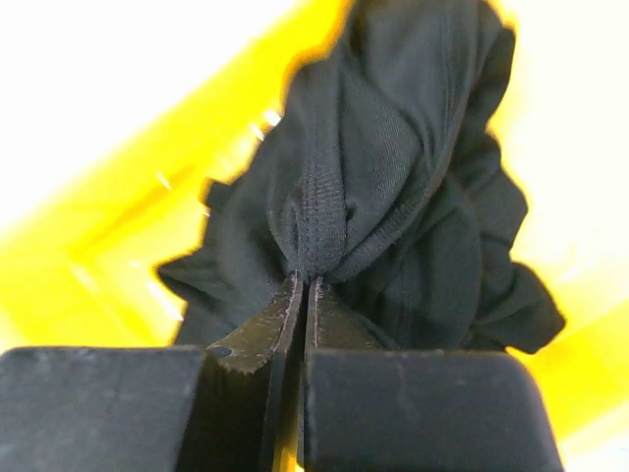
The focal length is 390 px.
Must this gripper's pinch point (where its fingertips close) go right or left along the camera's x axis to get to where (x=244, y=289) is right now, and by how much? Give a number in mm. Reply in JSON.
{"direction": "left", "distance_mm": 31}

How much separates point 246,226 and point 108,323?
0.377ft

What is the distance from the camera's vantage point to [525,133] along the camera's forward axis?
0.209 m

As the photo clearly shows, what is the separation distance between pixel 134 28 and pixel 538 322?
0.897ft

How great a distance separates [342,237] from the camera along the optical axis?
0.437 feet

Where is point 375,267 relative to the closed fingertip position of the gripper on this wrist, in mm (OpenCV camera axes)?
(28, -4, 11)

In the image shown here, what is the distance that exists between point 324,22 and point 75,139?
0.161 meters

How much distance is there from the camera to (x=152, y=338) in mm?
234

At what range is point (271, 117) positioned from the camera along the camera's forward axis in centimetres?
21.3

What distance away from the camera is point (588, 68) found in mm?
203

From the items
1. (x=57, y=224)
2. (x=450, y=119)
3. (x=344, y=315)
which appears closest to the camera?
(x=344, y=315)

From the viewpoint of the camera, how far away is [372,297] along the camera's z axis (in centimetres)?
16.5

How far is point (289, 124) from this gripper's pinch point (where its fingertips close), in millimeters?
70

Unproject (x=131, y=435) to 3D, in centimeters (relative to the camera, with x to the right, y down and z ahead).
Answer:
(-1.5, 1.6, 3.0)

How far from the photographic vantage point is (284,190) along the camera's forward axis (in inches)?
6.17

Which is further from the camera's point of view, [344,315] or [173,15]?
[173,15]

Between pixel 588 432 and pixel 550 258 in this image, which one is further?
pixel 550 258

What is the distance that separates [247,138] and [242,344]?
0.160 m

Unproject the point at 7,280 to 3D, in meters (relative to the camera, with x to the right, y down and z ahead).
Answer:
(-0.160, 0.024, 0.194)

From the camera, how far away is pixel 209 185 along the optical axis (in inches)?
8.60

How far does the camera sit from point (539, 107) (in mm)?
207

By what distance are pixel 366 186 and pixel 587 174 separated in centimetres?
14.8

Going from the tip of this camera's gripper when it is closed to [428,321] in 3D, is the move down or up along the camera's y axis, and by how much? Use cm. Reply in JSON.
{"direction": "down", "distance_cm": 2.0}

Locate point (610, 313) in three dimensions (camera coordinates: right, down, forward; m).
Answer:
(0.162, 0.044, 0.214)

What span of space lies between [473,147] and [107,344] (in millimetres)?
226

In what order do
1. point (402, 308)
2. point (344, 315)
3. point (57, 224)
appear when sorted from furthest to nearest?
point (57, 224)
point (402, 308)
point (344, 315)

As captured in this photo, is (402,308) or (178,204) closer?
(402,308)
